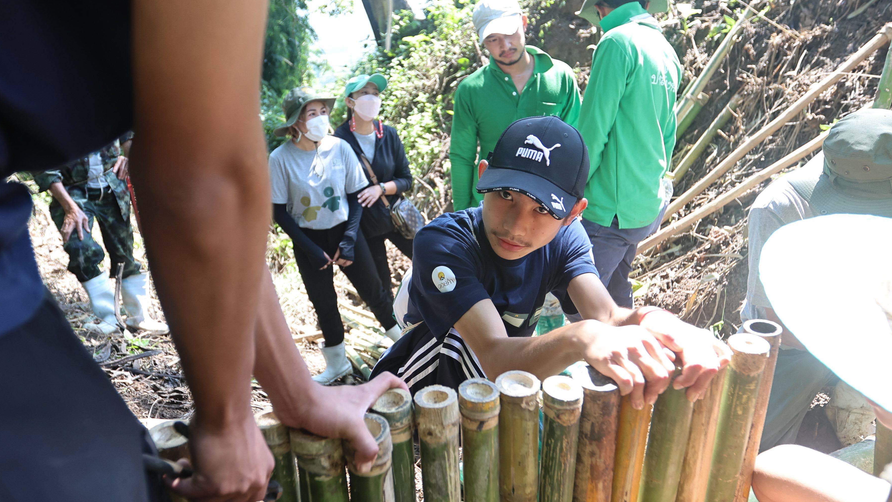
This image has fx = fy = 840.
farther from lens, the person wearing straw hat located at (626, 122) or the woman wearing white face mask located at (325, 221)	woman wearing white face mask
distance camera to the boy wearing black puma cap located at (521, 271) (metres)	2.25
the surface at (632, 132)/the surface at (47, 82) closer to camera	surface at (47, 82)
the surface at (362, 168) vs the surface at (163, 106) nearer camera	surface at (163, 106)
